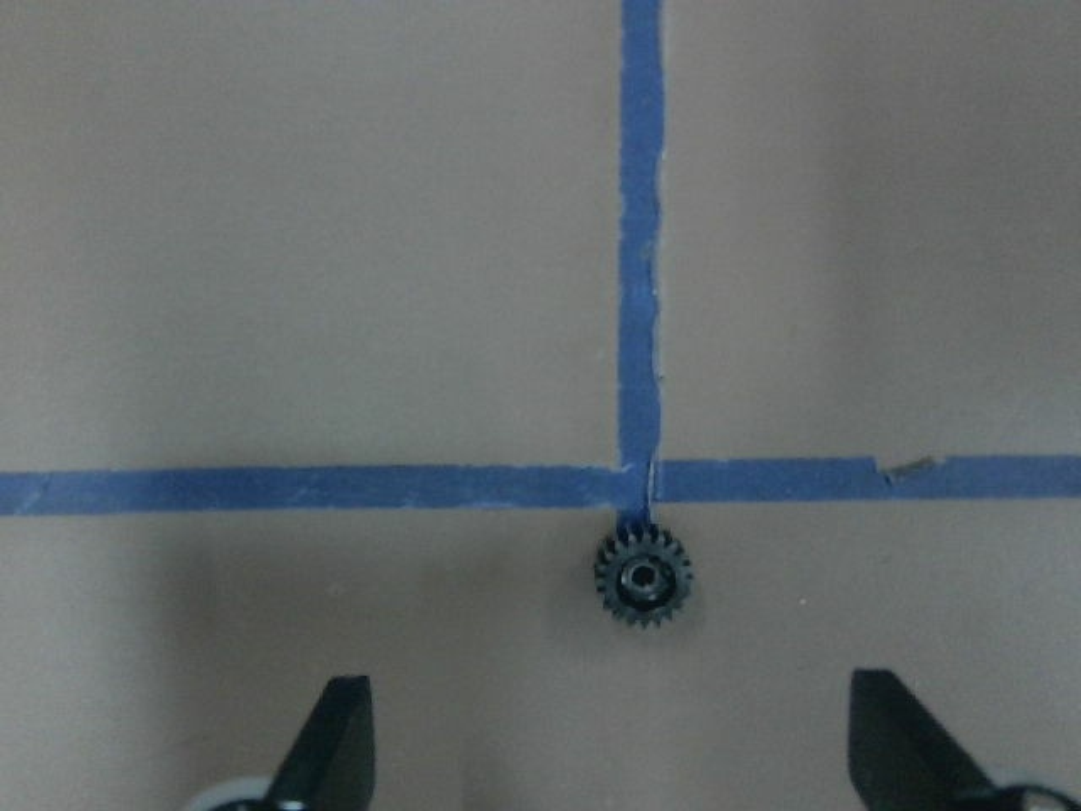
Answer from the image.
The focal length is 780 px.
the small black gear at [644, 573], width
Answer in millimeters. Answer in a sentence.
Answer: The real width of the small black gear at [644, 573] is roughly 22 millimeters.
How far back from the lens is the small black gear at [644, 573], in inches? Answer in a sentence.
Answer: Measured from the camera, the small black gear at [644, 573] is 7.0 inches away.
